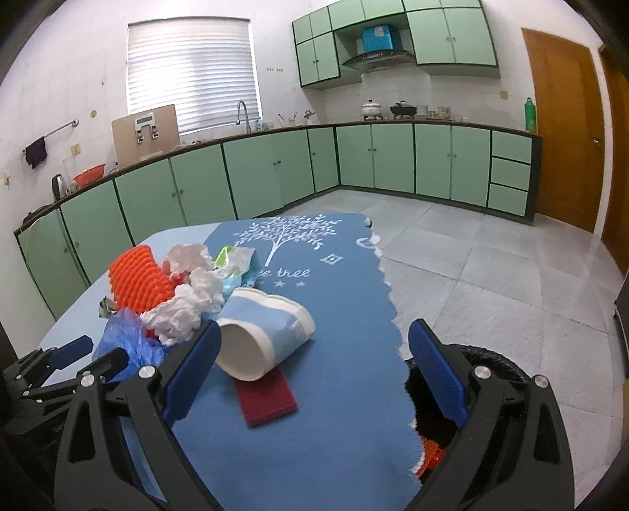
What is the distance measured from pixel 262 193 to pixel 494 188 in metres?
1.978

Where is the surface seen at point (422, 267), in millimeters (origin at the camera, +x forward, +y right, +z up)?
(1155, 549, -53)

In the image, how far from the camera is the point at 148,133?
1295 mm

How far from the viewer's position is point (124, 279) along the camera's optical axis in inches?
7.88

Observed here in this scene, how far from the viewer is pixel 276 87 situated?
2.250 metres

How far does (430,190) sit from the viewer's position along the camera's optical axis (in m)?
1.976

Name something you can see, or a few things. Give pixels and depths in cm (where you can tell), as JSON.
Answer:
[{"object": "orange scrap", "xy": [431, 456]}, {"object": "paper cup", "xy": [263, 338], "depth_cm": 15.3}, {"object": "blue table runner", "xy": [315, 299], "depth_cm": 27.1}]

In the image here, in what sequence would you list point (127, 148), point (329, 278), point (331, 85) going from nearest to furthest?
1. point (329, 278)
2. point (127, 148)
3. point (331, 85)

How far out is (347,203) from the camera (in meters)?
2.190

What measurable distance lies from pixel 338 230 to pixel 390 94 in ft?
8.639

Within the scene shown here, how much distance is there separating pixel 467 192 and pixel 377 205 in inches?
32.75

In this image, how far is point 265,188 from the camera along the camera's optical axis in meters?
1.992

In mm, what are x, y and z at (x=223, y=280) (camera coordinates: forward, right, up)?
(233, -95, -24)

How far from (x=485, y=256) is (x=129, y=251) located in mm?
1508

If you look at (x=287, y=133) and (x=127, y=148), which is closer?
(x=127, y=148)

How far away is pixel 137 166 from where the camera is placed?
119.1cm

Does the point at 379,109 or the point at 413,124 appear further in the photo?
the point at 379,109

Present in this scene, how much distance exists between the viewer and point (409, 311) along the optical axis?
2.969ft
